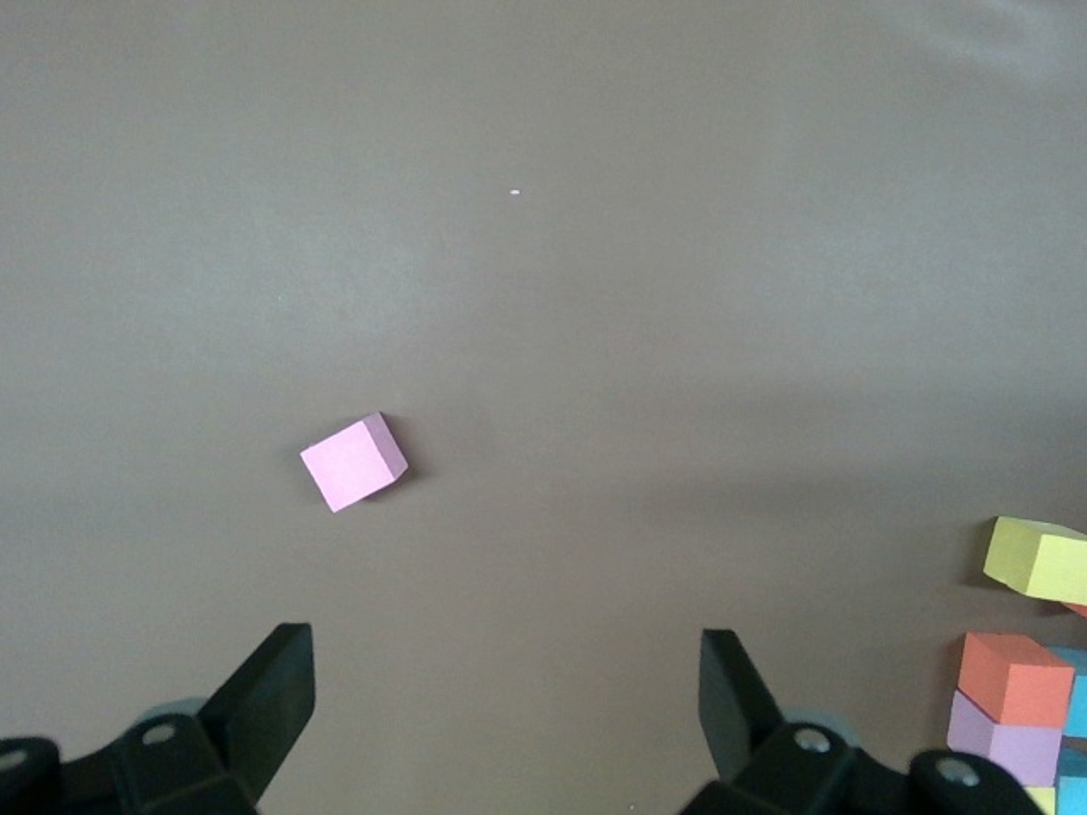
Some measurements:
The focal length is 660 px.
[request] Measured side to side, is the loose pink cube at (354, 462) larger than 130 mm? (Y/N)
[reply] N
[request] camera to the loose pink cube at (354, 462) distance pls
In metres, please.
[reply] 0.562 m.
